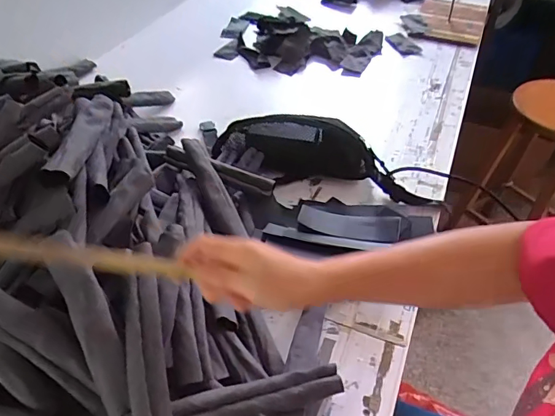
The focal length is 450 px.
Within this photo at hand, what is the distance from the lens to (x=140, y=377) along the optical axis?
429 mm

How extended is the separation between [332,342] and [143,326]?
244 mm

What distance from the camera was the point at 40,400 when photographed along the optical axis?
444mm

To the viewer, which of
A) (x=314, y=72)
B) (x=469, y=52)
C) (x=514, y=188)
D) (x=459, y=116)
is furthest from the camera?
(x=514, y=188)

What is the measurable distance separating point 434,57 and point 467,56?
0.298 ft

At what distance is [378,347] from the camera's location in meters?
0.572

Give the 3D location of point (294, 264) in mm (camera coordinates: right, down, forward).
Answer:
(16, 52, 418)

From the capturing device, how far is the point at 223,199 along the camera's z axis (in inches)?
25.72

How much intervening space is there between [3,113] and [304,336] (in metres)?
0.420

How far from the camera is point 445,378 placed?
4.358ft

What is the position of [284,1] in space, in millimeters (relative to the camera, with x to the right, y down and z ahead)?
(23, -659, 1432)

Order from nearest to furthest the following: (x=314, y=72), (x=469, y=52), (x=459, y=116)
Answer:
(x=459, y=116), (x=314, y=72), (x=469, y=52)

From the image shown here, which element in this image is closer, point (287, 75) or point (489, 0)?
point (287, 75)

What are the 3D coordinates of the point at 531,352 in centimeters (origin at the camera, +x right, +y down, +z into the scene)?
(75.3, 42.8, 132.8)

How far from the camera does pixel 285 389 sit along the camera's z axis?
1.559 feet

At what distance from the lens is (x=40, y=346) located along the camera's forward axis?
1.419 ft

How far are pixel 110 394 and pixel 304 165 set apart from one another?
497 mm

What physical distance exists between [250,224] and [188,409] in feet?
0.910

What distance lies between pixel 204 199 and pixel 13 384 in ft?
1.058

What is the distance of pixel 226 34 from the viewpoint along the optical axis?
123.7 cm

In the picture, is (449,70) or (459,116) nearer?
(459,116)

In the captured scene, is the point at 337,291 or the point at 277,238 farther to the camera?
the point at 277,238

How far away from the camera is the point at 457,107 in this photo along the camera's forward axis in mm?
982
